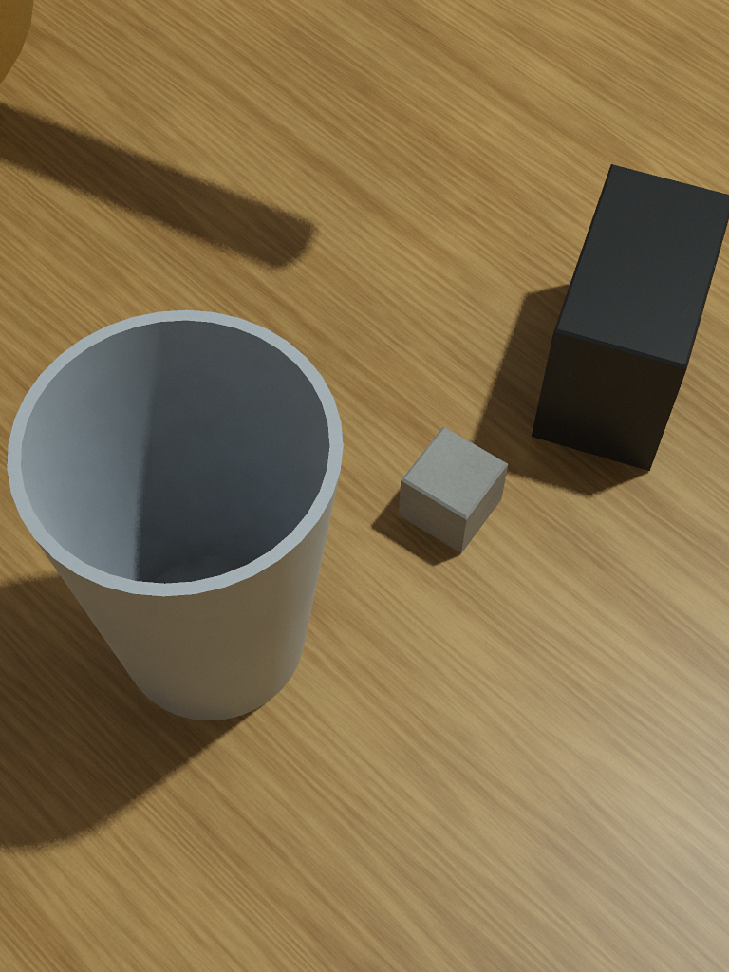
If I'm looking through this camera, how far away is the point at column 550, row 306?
around 46.8 cm
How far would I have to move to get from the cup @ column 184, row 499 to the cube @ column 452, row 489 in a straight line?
around 7.6 cm
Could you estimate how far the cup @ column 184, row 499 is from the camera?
around 39.2 cm
